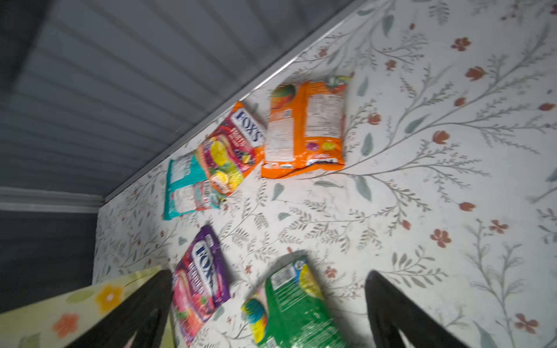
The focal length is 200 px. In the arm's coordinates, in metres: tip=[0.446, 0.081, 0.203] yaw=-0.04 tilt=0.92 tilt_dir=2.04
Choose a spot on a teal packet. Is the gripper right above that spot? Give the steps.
Teal packet: pixel (192, 195)
Where the gripper would land: (348, 249)
Offset right in the picture ≈ -0.286 m
Offset up in the picture ≈ 0.092 m
Picture right, in the arm's axes = (cos(yaw), sin(yaw)) = (cos(-0.04), sin(-0.04)) = (0.999, -0.040)
Picture up, in the arm's axes = (-sin(yaw), cos(yaw)) = (0.040, 0.999)
Move = offset right · picture right + offset up · picture up = -0.286 · (0.999, -0.040) + 0.092 · (0.040, 0.999) = (-0.282, 0.103) m
Target = tip + move = (0.446, 0.081) + (-0.282, 0.103) = (0.164, 0.184) m
Distance to move = √((-0.282)² + 0.103²) = 0.300 m
Lined up (within 0.02 m)? 0.300 ≥ 0.02, so no
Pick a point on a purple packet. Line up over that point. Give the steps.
Purple packet: pixel (200, 284)
Where the gripper would land: (348, 249)
Offset right in the picture ≈ -0.243 m
Offset up in the picture ≈ -0.058 m
Picture right, in the arm's axes = (cos(yaw), sin(yaw)) = (cos(-0.04), sin(-0.04)) = (0.999, -0.040)
Picture up, in the arm's axes = (-sin(yaw), cos(yaw)) = (0.040, 0.999)
Move = offset right · picture right + offset up · picture up = -0.243 · (0.999, -0.040) + (-0.058) · (0.040, 0.999) = (-0.245, -0.048) m
Target = tip + move = (0.446, 0.081) + (-0.245, -0.048) = (0.201, 0.033) m
Distance to move = √((-0.245)² + (-0.048)²) = 0.250 m
Already lined up (within 0.02 m)? 0.250 ≥ 0.02, so no
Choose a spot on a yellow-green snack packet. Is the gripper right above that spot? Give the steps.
Yellow-green snack packet: pixel (285, 309)
Where the gripper would land: (348, 249)
Offset right in the picture ≈ -0.077 m
Offset up in the picture ≈ -0.067 m
Picture right, in the arm's axes = (cos(yaw), sin(yaw)) = (cos(-0.04), sin(-0.04)) = (0.999, -0.040)
Picture up, in the arm's axes = (-sin(yaw), cos(yaw)) = (0.040, 0.999)
Move = offset right · picture right + offset up · picture up = -0.077 · (0.999, -0.040) + (-0.067) · (0.040, 0.999) = (-0.080, -0.064) m
Target = tip + move = (0.446, 0.081) + (-0.080, -0.064) = (0.366, 0.017) m
Distance to move = √((-0.080)² + (-0.064)²) = 0.102 m
Lined up (within 0.02 m)? 0.102 ≥ 0.02, so no
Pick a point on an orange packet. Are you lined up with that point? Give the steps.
Orange packet: pixel (306, 120)
Where the gripper would land: (348, 249)
Offset right in the picture ≈ -0.030 m
Offset up in the picture ≈ 0.167 m
Picture right, in the arm's axes = (cos(yaw), sin(yaw)) = (cos(-0.04), sin(-0.04)) = (0.999, -0.040)
Picture up, in the arm's axes = (-sin(yaw), cos(yaw)) = (0.040, 0.999)
Move = offset right · picture right + offset up · picture up = -0.030 · (0.999, -0.040) + 0.167 · (0.040, 0.999) = (-0.023, 0.168) m
Target = tip + move = (0.446, 0.081) + (-0.023, 0.168) = (0.423, 0.249) m
Distance to move = √((-0.023)² + 0.168²) = 0.170 m
Lined up (within 0.02 m)? 0.170 ≥ 0.02, so no
